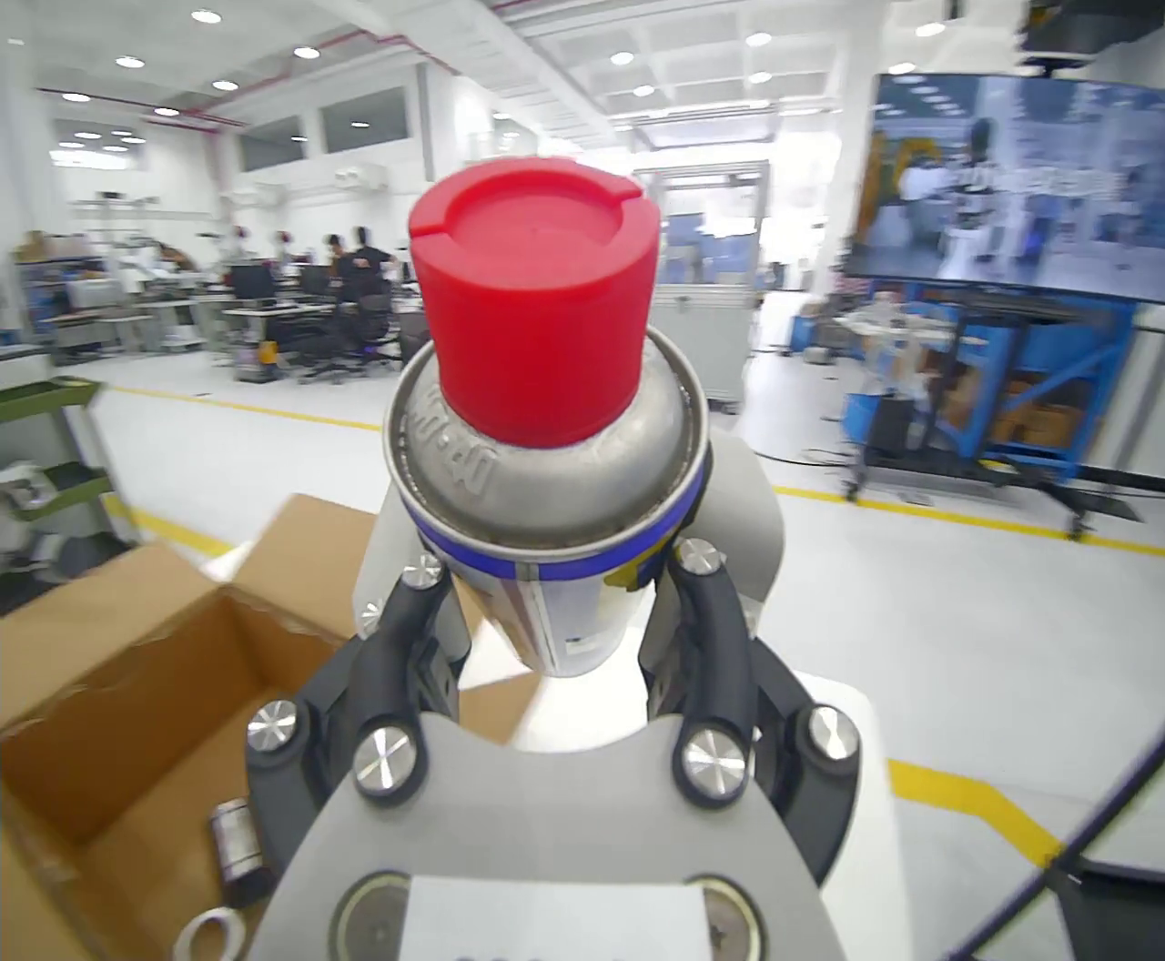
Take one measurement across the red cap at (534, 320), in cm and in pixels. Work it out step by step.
True size: about 4.2 cm
Edges: (534, 157), (534, 448)
Size in pixels = 448 - 157 = 291 px
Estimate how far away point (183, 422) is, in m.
2.858
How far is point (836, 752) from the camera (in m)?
0.062
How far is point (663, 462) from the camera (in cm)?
7.7
